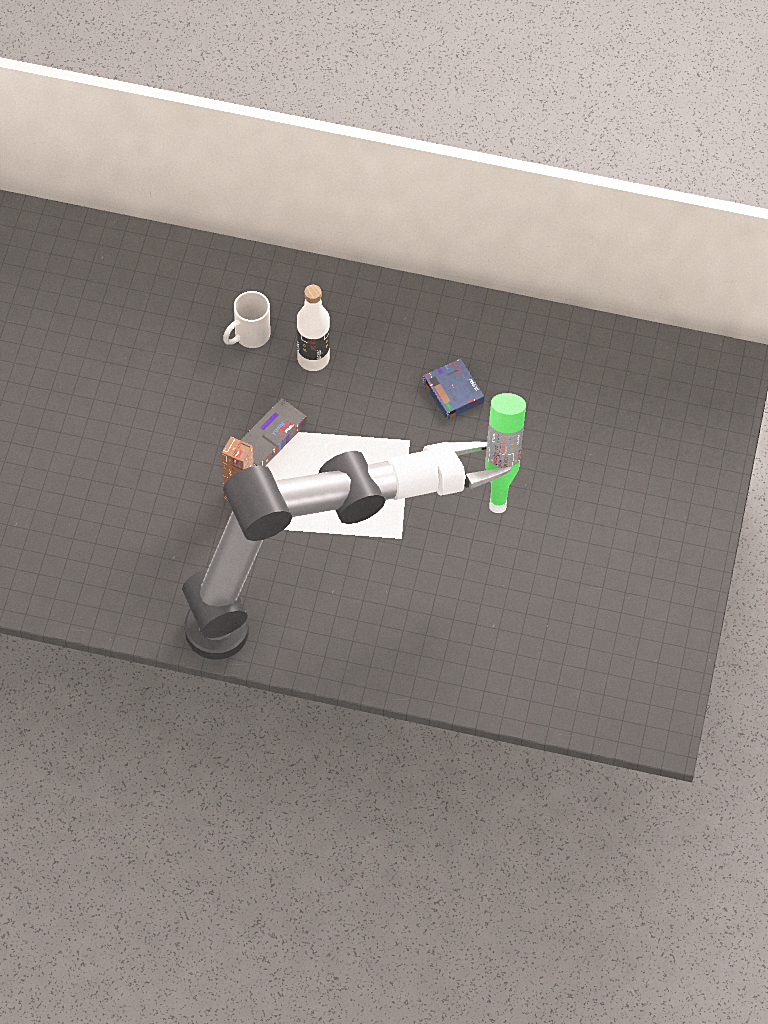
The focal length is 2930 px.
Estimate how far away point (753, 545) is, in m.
6.027
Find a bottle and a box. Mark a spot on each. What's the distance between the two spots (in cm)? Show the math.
Bottle: pixel (313, 331), depth ≈ 534.8 cm
Box: pixel (453, 389), depth ≈ 542.8 cm
Offset in the image plane ≈ 27.7 cm
Depth offset = 542.8 − 534.8 = 8.0 cm
Total distance = √(offset in the image plane² + depth offset²) = √(27.7² + 8.0²) = 28.8 cm
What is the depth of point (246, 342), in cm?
547.8
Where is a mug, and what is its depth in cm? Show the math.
Location: (250, 320)
Edges: (246, 292), (246, 346)
Apparent size = 346 − 292 = 54 px
Actual size ≈ 10.2 cm
Distance from the camera = focal length × actual size / apparent size = 2930 × 10.2 / 54 = 553.4 cm
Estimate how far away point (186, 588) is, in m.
5.101
